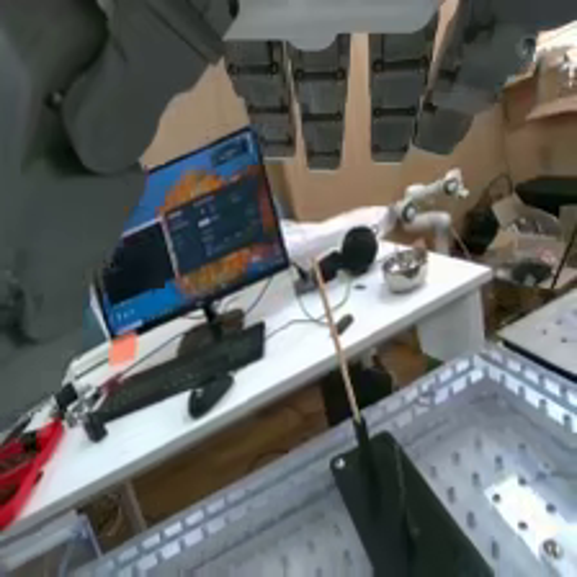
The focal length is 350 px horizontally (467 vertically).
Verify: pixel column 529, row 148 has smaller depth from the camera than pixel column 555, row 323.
no
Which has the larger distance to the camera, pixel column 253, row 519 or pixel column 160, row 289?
pixel column 160, row 289
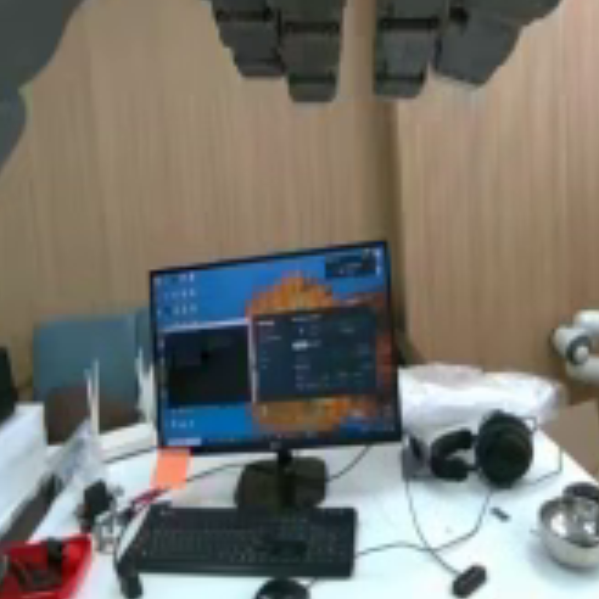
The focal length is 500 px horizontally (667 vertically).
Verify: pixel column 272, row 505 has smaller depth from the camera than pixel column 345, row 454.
yes
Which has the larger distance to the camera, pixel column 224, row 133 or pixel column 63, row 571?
pixel column 224, row 133
